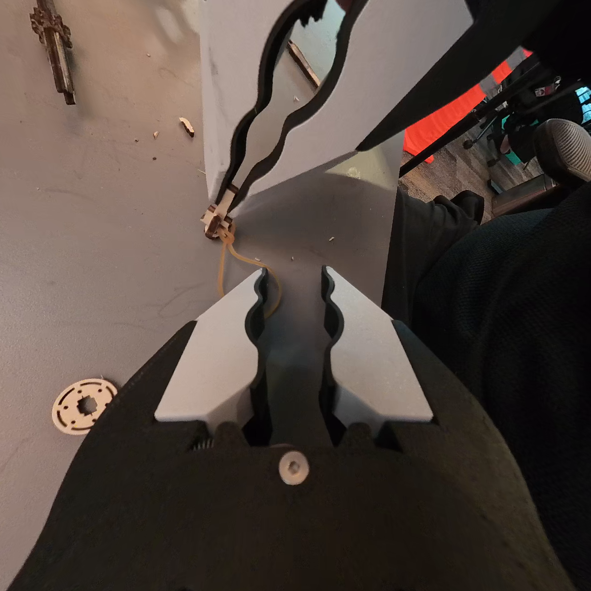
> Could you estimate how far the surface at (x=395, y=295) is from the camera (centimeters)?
About 21.7 centimetres.
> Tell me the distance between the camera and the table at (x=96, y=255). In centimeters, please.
About 11.6 centimetres.
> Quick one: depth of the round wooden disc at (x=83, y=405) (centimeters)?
About 10.2 centimetres.
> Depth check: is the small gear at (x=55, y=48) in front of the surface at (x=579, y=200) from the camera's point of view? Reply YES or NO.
YES.
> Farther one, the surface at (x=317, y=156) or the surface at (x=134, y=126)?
The surface at (x=134, y=126).
